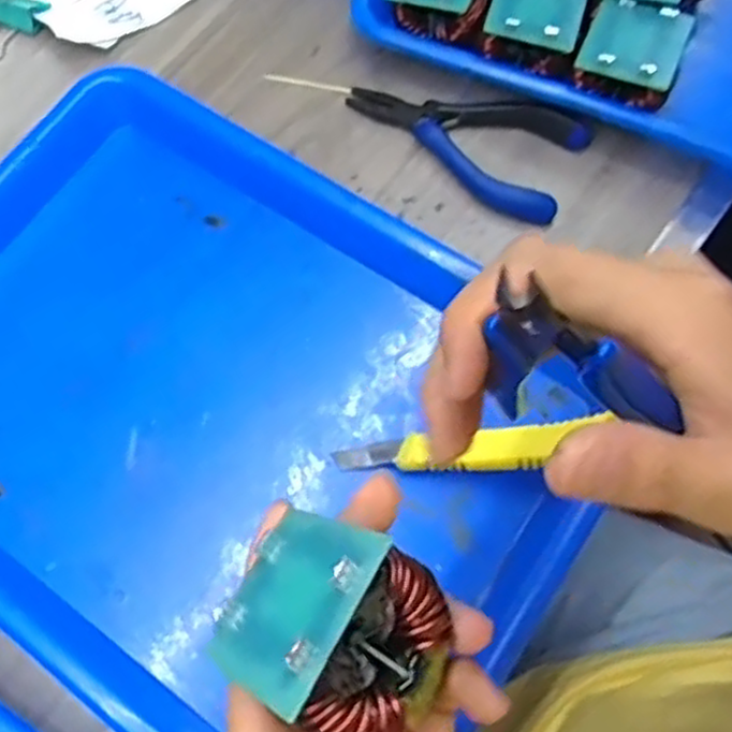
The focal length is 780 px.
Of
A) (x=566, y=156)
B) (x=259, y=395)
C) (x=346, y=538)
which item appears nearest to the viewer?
(x=346, y=538)

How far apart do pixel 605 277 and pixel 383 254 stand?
21.7 cm

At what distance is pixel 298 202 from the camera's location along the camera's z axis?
1.288 ft

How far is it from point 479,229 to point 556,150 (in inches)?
2.48

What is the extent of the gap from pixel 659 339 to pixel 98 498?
274mm

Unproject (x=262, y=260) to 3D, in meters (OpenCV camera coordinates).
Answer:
(-0.054, -0.055, 0.399)

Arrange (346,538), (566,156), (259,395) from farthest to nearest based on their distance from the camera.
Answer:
(566,156) > (259,395) > (346,538)

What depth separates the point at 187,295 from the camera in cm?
39.5

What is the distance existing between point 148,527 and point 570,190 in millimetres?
280

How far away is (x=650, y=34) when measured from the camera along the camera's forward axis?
396 mm

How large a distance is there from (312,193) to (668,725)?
0.954 feet

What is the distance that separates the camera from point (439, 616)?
0.668 feet

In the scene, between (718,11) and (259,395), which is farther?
(718,11)

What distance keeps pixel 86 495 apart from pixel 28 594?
0.165 feet

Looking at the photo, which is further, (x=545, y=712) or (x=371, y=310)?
(x=545, y=712)

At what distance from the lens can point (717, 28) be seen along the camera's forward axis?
0.457 meters

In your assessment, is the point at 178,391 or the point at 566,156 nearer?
the point at 178,391

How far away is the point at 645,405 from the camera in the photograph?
0.626 ft

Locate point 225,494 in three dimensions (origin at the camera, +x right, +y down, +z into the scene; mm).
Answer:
(-66, 59, 365)

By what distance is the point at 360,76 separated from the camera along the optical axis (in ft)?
1.440

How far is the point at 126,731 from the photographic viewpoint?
304 mm

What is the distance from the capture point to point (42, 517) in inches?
14.07

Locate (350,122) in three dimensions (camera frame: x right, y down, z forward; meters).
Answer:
(-0.010, -0.135, 0.429)
